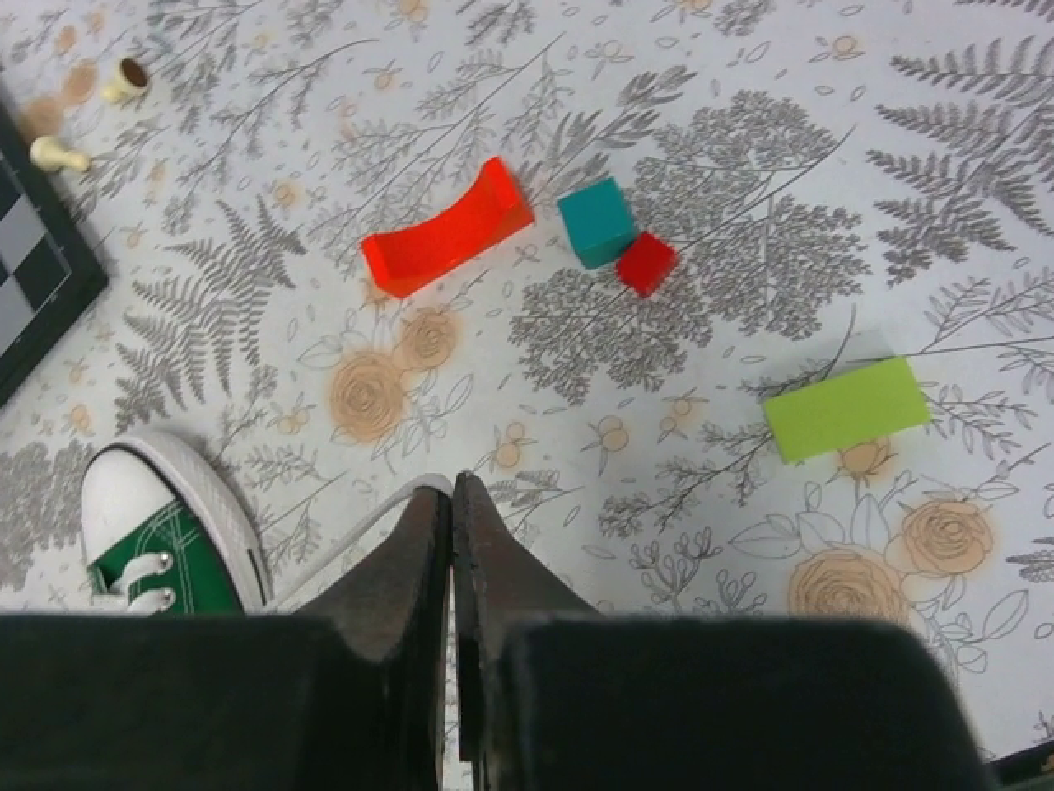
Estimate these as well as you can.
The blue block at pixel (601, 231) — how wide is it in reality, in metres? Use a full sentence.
To grasp the blue block at pixel (601, 231), the gripper must open about 0.026 m.
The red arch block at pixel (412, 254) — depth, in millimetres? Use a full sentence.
The red arch block at pixel (412, 254) lies at roughly 330 mm from the camera.
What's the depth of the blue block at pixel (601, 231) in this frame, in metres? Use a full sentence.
In camera coordinates, the blue block at pixel (601, 231) has a depth of 0.286 m.
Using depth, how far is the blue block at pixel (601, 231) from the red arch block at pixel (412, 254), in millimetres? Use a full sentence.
The distance of the blue block at pixel (601, 231) from the red arch block at pixel (412, 254) is about 90 mm.
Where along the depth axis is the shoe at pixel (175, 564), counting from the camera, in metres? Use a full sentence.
The distance between the lens and the shoe at pixel (175, 564) is 0.328 m.
